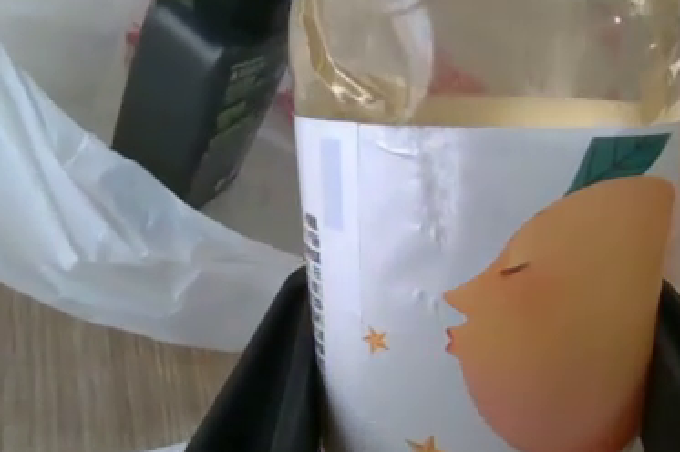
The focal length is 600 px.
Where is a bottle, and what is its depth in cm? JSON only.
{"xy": [494, 93], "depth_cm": 7.9}
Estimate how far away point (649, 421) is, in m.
0.106
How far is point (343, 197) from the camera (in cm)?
8.7
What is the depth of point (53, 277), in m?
0.200
